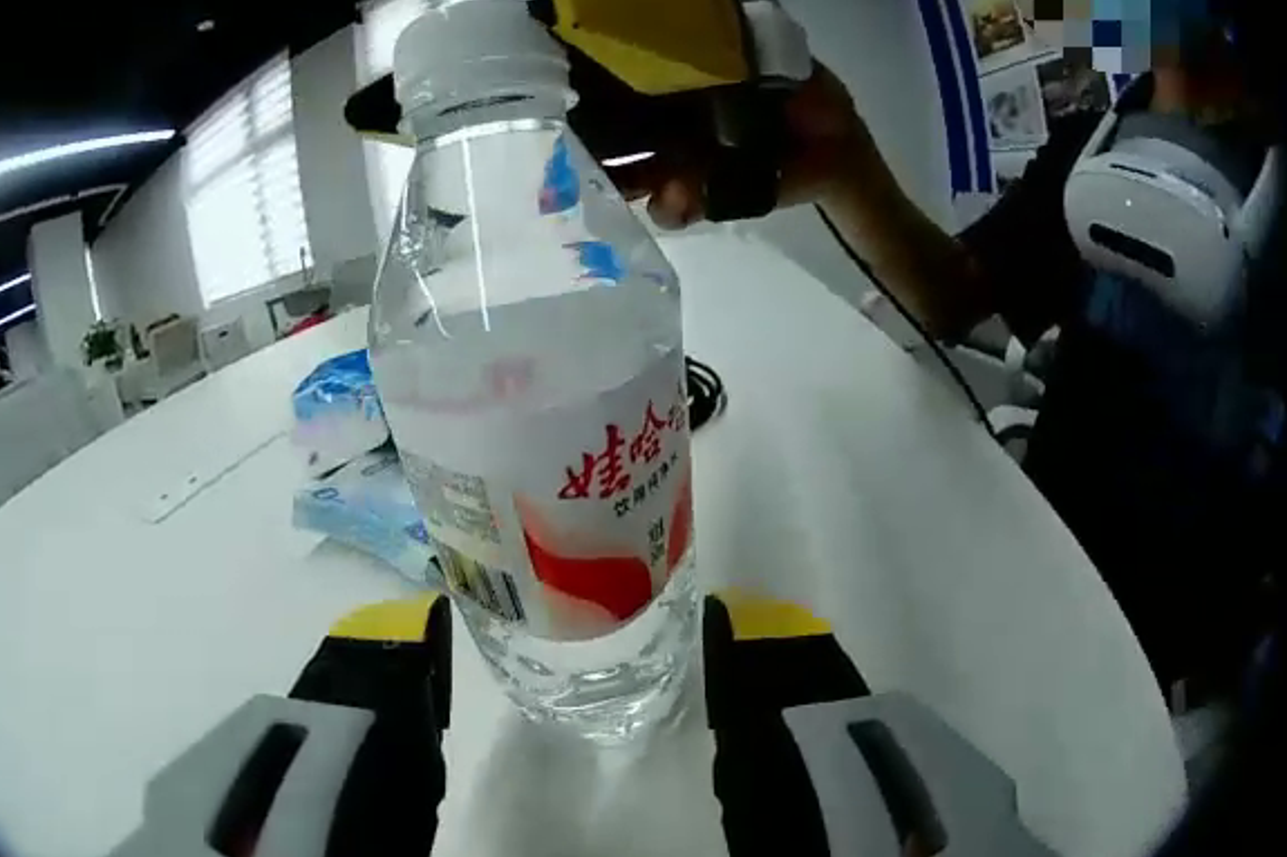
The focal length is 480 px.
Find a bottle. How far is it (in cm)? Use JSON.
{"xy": [524, 316], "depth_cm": 6.6}
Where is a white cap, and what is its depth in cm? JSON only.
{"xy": [475, 48], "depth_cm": 6.2}
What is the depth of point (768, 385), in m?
0.34
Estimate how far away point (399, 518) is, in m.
0.20
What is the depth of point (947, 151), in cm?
176.8
